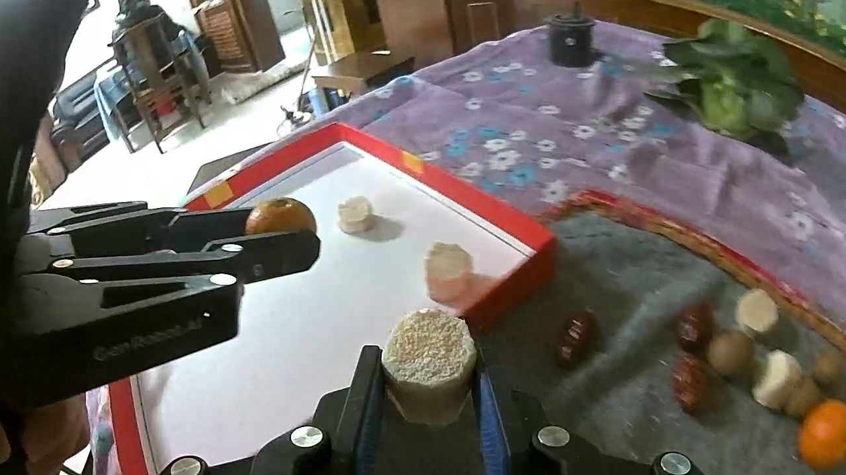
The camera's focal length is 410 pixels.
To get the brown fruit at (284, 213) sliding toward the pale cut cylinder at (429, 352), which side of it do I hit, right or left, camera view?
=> Left.
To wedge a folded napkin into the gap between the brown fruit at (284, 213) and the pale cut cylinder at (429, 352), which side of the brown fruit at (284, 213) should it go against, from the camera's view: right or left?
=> Right.
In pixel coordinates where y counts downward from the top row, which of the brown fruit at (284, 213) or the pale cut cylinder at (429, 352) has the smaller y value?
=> The brown fruit.
